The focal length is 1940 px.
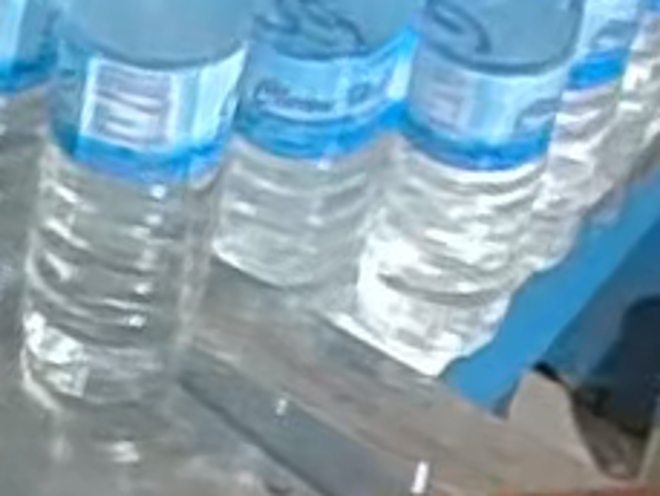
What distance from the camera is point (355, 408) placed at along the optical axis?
688mm

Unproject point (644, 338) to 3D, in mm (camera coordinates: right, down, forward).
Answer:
(290, 83, 1826)

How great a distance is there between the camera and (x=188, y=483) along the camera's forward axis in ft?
2.16

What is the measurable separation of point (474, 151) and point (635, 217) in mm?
239

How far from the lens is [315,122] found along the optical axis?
0.68 metres

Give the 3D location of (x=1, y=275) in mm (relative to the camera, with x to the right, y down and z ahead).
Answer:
(-117, 10, 689)

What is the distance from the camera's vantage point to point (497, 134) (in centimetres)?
68.7

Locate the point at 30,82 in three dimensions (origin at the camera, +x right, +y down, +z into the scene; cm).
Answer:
(-9.8, -5.4, 62.7)

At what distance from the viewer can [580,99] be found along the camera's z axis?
0.74 metres

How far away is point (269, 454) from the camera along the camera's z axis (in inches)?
26.40

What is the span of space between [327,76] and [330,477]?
137 mm

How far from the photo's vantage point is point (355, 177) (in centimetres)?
73.7

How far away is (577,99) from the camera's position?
2.441ft

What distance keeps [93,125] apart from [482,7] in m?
0.17

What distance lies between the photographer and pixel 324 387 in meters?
0.69

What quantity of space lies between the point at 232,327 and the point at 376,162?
86mm
